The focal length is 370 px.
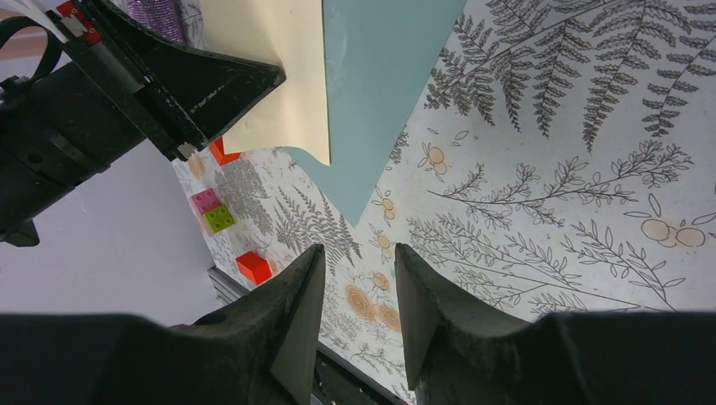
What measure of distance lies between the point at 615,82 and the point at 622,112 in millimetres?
12

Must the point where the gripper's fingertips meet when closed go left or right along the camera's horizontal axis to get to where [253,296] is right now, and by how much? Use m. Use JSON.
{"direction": "left", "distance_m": 0.026}

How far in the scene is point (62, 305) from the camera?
64.3cm

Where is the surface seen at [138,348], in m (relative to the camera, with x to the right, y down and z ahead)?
(-0.020, 0.013, 0.033)

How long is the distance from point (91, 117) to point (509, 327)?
23.8 centimetres

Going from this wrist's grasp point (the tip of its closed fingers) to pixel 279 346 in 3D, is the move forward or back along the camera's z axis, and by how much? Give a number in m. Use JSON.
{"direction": "back", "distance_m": 0.079}

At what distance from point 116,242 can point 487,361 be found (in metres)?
0.795

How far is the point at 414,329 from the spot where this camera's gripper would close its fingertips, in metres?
0.059

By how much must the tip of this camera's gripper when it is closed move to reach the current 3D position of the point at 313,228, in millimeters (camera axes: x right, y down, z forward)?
(-45, 2, 203)

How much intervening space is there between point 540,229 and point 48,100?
269mm

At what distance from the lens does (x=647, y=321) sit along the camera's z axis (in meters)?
0.033

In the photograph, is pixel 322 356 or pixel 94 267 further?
pixel 94 267

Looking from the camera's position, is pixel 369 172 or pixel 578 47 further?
pixel 369 172

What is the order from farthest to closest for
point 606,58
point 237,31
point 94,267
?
point 94,267 → point 237,31 → point 606,58

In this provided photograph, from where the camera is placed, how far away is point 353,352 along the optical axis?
1.359ft

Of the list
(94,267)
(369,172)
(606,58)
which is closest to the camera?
(606,58)

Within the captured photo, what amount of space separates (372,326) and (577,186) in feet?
0.801

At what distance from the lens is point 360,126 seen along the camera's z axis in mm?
242

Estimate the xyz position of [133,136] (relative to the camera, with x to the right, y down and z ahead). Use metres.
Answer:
(-0.139, -0.043, 0.222)

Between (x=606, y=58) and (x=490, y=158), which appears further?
(x=490, y=158)

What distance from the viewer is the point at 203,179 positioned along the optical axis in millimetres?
544

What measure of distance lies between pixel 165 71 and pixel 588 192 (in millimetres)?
242

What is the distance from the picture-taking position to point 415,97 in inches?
7.84

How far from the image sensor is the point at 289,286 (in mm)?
96

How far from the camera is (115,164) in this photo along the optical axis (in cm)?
65.5

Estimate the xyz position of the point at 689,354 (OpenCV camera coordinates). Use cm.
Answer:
(2.8, 1.3, 3.1)

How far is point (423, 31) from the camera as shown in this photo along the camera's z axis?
0.179 metres
